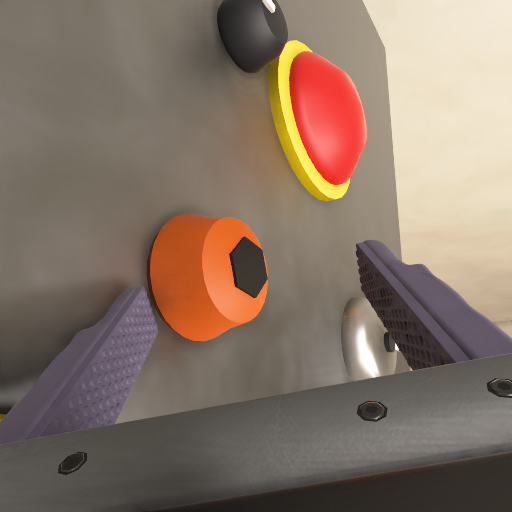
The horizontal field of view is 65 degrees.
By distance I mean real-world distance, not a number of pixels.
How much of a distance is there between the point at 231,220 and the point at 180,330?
0.205ft

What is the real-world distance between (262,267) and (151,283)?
0.191 ft

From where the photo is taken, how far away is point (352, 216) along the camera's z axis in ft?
1.516

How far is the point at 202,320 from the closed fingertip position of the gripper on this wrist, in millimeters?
35

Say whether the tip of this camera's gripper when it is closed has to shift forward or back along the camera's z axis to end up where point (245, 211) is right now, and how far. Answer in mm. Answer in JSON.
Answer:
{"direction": "forward", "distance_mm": 99}

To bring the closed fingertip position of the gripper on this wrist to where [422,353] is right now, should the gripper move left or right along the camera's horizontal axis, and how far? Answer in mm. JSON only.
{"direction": "right", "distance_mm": 46}

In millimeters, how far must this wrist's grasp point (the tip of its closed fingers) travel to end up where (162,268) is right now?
47

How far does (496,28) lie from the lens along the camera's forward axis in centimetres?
77.0

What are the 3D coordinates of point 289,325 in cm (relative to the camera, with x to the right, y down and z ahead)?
(2.6, 5.3, 30.9)

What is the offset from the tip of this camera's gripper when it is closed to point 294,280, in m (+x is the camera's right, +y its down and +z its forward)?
(0.032, 0.005, 0.141)

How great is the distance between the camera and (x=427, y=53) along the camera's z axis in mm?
831

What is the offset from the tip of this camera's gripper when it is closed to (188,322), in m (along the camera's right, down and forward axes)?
(-0.033, 0.018, 0.017)

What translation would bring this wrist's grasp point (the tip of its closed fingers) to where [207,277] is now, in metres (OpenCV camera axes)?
(-0.022, -0.005, 0.005)

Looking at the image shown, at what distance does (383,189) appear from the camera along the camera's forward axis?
1.928ft

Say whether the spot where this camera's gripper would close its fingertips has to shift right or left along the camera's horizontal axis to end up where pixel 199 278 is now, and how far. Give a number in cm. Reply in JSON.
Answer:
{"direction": "left", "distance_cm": 2.5}

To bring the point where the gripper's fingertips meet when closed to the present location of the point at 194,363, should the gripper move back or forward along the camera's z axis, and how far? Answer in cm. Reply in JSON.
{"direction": "forward", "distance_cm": 3.5}

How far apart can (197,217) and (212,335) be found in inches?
2.52

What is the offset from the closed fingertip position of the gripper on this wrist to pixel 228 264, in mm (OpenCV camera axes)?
(-12, -11, 11)

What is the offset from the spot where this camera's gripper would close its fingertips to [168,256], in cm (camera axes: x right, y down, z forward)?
(-4.2, -1.5, 1.3)

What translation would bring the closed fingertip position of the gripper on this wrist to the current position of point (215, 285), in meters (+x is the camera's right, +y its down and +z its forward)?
(-0.018, -0.001, 0.007)
